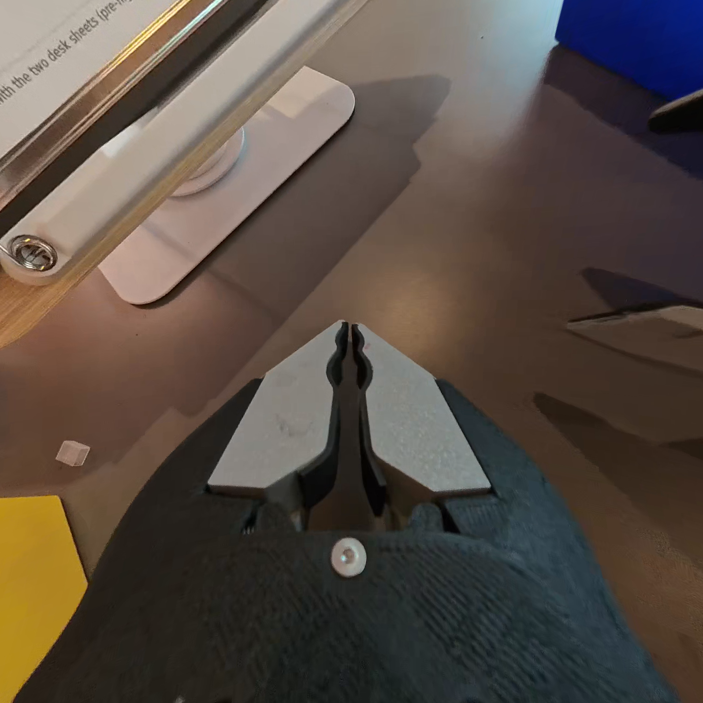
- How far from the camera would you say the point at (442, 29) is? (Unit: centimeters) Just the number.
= 22.3
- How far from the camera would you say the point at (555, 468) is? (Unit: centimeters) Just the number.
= 12.7
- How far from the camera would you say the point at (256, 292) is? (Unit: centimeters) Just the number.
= 18.9
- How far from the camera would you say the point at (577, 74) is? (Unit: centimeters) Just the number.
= 18.5
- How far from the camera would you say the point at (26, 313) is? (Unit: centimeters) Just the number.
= 11.6
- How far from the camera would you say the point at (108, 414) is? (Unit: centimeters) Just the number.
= 18.5
